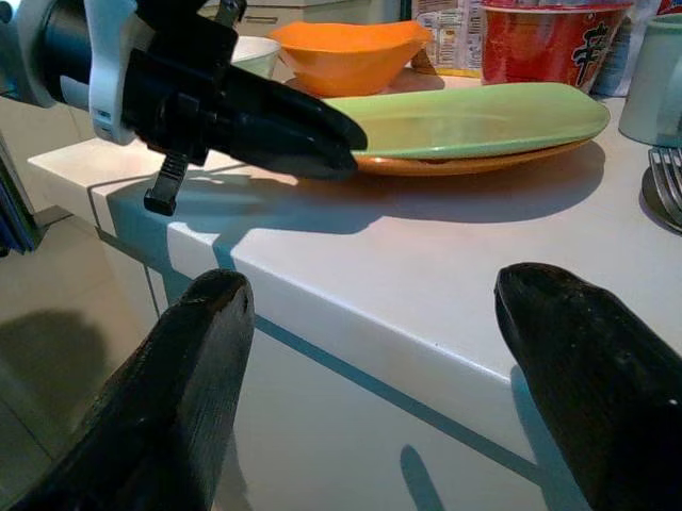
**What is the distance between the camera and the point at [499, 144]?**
216 mm

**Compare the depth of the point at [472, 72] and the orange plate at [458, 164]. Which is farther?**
the point at [472, 72]

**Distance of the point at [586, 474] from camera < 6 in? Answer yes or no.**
yes

